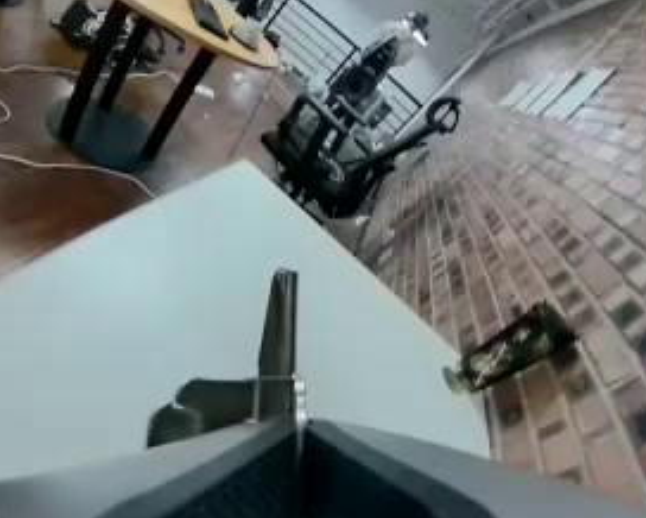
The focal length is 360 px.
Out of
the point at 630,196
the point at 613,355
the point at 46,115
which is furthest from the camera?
the point at 46,115

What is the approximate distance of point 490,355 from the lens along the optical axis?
54.9 centimetres

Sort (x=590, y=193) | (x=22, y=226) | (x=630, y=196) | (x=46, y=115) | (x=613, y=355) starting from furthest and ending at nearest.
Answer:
1. (x=46, y=115)
2. (x=22, y=226)
3. (x=590, y=193)
4. (x=630, y=196)
5. (x=613, y=355)

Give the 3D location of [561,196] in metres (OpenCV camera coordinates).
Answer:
(0.640, -0.165, 0.863)

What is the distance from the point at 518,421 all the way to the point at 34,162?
161.6cm

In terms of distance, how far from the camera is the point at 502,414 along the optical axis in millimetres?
542

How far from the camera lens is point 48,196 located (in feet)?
3.45

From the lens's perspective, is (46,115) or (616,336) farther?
(46,115)

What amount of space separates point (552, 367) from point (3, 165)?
5.419 feet

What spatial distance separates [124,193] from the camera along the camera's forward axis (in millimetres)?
1301

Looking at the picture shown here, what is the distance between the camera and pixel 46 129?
1.20 meters

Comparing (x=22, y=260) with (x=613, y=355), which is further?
(x=22, y=260)

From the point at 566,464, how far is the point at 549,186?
81.3 cm

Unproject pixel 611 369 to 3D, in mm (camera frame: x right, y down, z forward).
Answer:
(416, 159, 432)

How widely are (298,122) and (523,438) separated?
1.45 meters

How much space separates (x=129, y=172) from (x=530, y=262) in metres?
1.49

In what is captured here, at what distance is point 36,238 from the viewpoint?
939 millimetres

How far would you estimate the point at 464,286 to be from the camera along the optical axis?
0.95 m

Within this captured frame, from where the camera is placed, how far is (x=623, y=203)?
2.061 ft

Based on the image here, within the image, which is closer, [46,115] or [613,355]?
[613,355]

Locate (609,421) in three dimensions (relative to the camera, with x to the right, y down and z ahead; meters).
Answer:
(0.375, 0.212, 0.381)

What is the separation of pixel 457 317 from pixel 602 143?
25.07 inches

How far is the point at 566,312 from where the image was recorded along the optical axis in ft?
1.94
